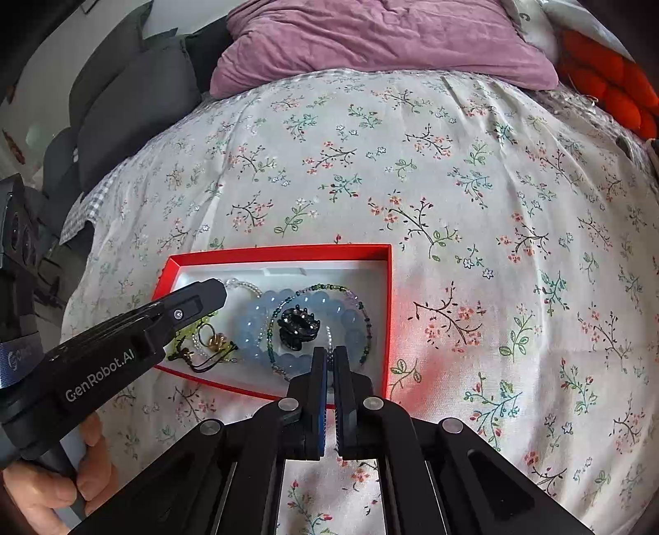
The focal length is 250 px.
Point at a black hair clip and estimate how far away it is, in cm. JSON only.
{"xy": [298, 326], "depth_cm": 14.3}
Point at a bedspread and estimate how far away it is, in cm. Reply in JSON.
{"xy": [520, 225], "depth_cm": 17.6}
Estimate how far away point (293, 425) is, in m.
0.073
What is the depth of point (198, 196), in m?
0.294
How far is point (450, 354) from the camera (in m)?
0.154
